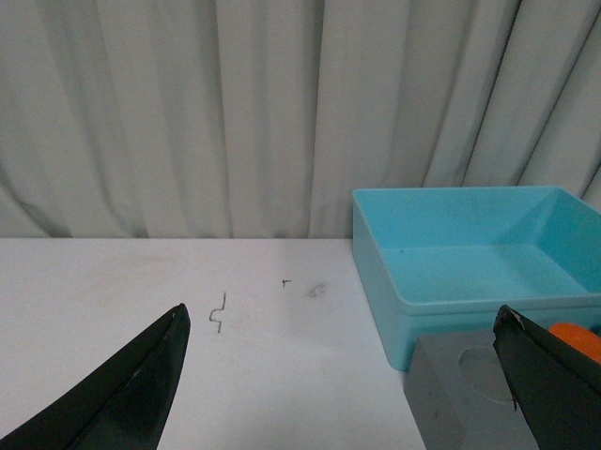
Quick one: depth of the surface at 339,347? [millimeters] ~418mm
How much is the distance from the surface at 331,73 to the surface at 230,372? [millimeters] ~355mm
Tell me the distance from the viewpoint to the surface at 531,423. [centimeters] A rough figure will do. ~9cm
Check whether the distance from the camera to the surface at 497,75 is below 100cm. Yes
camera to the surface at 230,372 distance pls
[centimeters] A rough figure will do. ~39cm
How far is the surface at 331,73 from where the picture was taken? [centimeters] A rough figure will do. ~44cm
